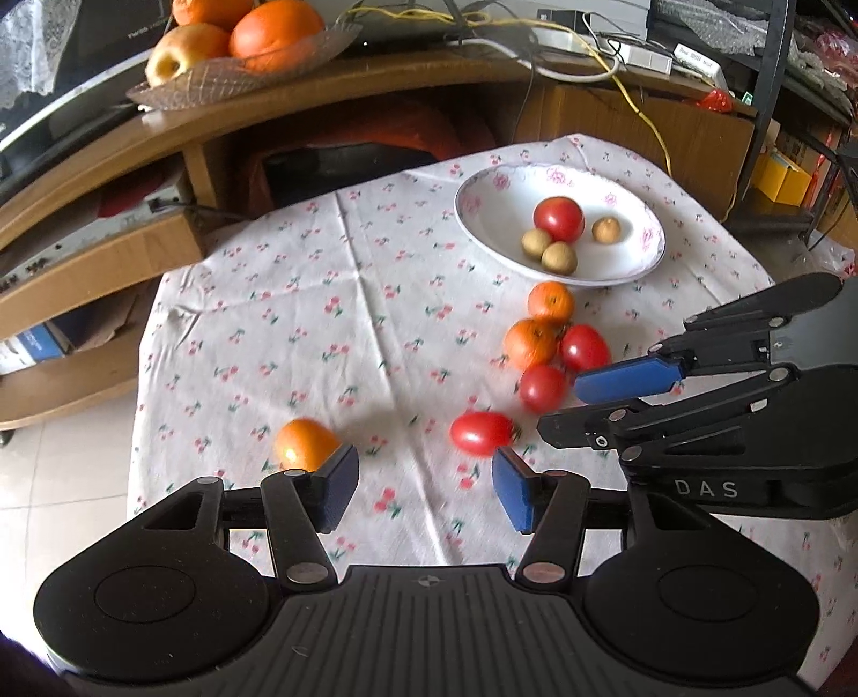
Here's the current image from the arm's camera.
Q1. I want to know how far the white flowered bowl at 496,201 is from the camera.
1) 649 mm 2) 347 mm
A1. 2

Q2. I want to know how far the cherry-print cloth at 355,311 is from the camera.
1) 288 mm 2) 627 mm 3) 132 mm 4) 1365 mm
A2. 1

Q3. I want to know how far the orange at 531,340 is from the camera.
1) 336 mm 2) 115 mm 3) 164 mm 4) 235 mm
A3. 4

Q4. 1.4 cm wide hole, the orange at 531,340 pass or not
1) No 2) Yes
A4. 1

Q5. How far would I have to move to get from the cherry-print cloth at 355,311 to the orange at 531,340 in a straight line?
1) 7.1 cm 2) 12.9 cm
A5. 2

